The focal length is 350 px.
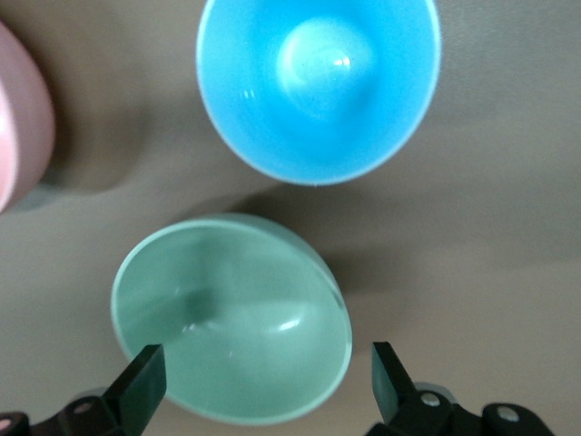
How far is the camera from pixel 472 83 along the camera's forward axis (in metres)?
0.179

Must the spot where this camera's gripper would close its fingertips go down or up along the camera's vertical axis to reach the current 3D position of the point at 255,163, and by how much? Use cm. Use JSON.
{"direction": "up", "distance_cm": 8.1}

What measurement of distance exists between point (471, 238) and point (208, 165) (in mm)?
165

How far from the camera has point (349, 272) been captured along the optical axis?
22.9cm

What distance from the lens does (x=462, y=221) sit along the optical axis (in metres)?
0.205

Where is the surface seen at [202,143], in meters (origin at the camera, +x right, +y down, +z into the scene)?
(-0.054, -0.046, 0.212)

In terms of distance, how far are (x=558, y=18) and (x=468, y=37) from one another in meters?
0.039

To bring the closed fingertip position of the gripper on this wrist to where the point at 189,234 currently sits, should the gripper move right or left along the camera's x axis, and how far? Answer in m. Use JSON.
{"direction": "left", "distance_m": 0.047}

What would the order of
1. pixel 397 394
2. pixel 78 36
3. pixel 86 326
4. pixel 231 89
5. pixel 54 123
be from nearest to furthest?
pixel 397 394 < pixel 231 89 < pixel 78 36 < pixel 54 123 < pixel 86 326

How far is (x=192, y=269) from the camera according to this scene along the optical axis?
0.224 m

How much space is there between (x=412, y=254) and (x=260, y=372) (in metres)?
0.125

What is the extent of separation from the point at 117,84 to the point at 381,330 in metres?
0.230

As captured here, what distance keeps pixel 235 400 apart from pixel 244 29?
0.691ft

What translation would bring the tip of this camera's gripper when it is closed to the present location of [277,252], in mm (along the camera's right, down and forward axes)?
(2, -40, 48)

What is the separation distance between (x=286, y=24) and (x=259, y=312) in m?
0.171

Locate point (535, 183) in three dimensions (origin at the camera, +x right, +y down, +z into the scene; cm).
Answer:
(13.4, -2.0, 19.2)

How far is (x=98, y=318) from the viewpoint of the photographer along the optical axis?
0.907ft

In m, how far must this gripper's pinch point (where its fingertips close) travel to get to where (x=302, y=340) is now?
0.063

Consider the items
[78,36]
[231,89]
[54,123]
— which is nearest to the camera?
[231,89]

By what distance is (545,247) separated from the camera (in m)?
0.204

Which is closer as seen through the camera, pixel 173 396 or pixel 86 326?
pixel 173 396

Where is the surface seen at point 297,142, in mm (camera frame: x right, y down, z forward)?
(2, -38, 171)

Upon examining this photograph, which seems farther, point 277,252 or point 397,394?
point 277,252

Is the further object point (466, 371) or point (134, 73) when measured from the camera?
point (466, 371)

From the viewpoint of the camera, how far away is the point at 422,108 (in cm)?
10.8

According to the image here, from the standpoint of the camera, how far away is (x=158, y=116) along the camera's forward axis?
0.210 meters

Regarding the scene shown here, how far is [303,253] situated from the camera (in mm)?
177
